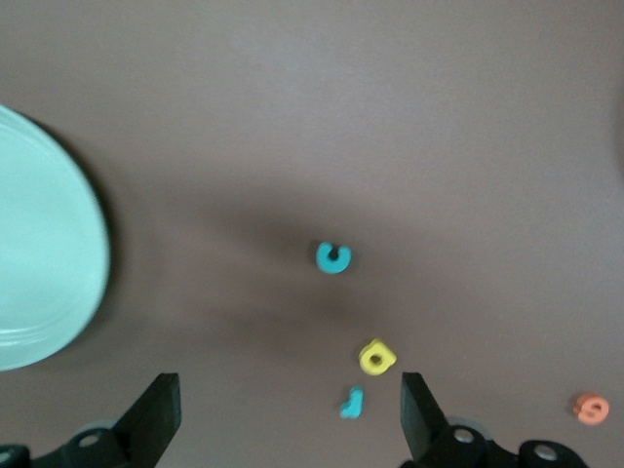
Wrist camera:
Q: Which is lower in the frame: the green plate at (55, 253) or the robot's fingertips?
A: In the frame, the robot's fingertips appear lower than the green plate at (55, 253).
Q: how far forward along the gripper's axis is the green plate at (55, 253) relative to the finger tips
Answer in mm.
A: The green plate at (55, 253) is 120 mm ahead.
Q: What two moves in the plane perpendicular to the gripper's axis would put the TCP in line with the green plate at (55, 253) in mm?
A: I'd say 185 mm left and 41 mm up.
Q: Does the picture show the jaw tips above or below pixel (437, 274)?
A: The jaw tips appear below pixel (437, 274) in the picture.
